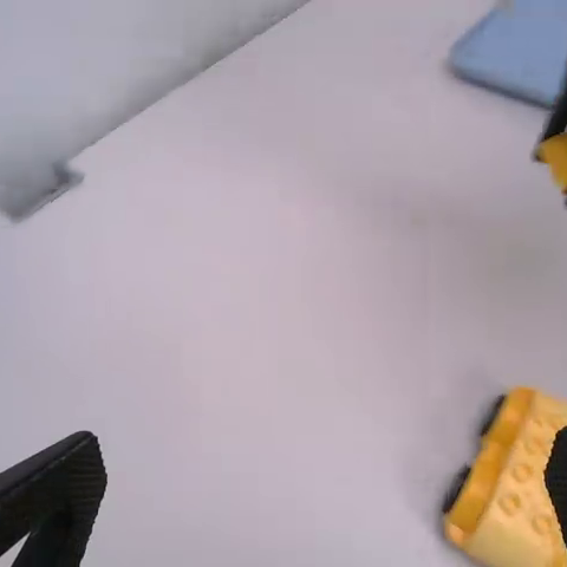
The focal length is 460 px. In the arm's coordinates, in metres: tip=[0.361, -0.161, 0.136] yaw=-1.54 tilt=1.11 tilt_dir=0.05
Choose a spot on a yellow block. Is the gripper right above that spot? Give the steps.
Yellow block: at (565, 156)
Going straight down, the gripper lands at: (338, 564)
Error right in the image ≈ 0.113 m
Error up in the image ≈ 0.153 m
Image right, in the arm's axes = (cos(yaw), sin(yaw)) = (cos(-1.54), sin(-1.54)) = (0.031, -1.000)
Image up, in the arm's axes = (-sin(yaw), cos(yaw)) = (1.000, 0.031)
Move = error right × image right + error up × image up = 0.113 × (0.031, -1.000) + 0.153 × (1.000, 0.031) = (0.157, -0.108) m
New position = tip + move = (0.361, -0.161) + (0.157, -0.108) = (0.518, -0.269) m
Distance to move = √(0.157² + (-0.108)²) = 0.191 m
Lined up (within 0.02 m)? 0.191 ≥ 0.02, so no
